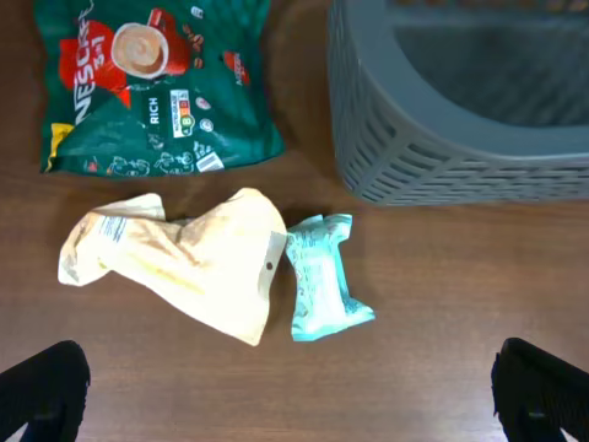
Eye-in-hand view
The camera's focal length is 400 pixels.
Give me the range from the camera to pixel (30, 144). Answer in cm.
About 42.8 centimeters
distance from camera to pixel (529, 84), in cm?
About 45.7 centimeters
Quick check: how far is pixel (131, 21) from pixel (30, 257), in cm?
About 25.2 centimeters
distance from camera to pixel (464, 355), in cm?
About 41.6 centimeters
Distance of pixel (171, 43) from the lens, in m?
About 0.380 meters
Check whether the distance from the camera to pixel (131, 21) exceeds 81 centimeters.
No
